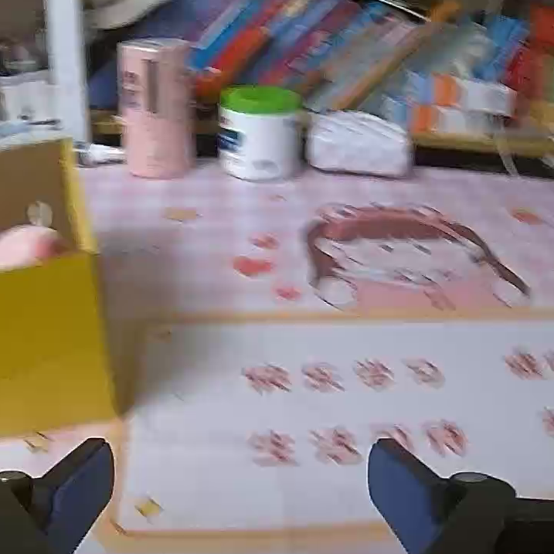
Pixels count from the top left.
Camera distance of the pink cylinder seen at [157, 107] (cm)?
64.0cm

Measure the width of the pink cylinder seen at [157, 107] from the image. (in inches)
3.4in

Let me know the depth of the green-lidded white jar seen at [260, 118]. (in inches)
25.1in

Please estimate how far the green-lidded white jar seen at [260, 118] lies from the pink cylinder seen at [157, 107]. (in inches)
4.7in

